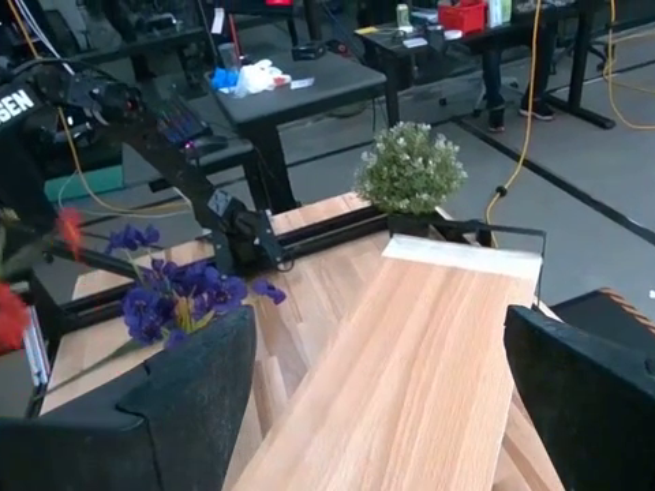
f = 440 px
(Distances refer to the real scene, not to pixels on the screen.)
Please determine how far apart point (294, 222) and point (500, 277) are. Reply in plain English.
Point (294, 222) and point (500, 277) are 52 cm apart.
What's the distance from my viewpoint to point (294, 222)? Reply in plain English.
In camera coordinates, point (294, 222) has a depth of 95 cm.
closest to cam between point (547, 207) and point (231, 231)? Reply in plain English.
Of the two, point (547, 207) and point (231, 231), the one nearest the camera is point (231, 231).
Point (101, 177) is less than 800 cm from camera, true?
yes
